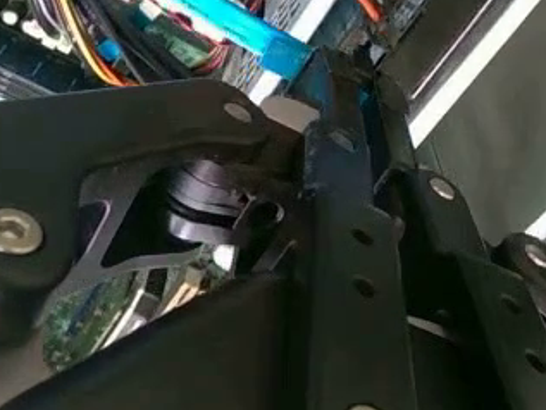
Any idea how far the spot at pixel (38, 180) is from the spot at pixel (386, 86), in inches?
Answer:
3.7 inches.
From where this photo was taken, how far away is the spot at pixel (205, 173), in inches?
Answer:
4.2 inches.
what's the real distance the spot at pixel (493, 336) to the spot at pixel (97, 133)
[inches]
Answer:
2.3 inches.
Distance of the spot at pixel (193, 335) from the lens, in inches?
Answer:
3.0 inches.
distance the spot at pixel (193, 335) and the spot at pixel (477, 55)
[inches]
Answer:
4.6 inches.
Quick sanity check: the spot at pixel (493, 336) more than 2 inches out from the camera?
Answer:
Yes.
Depth estimate for the spot at pixel (97, 133), please. [inches]
Answer:
3.6 inches.
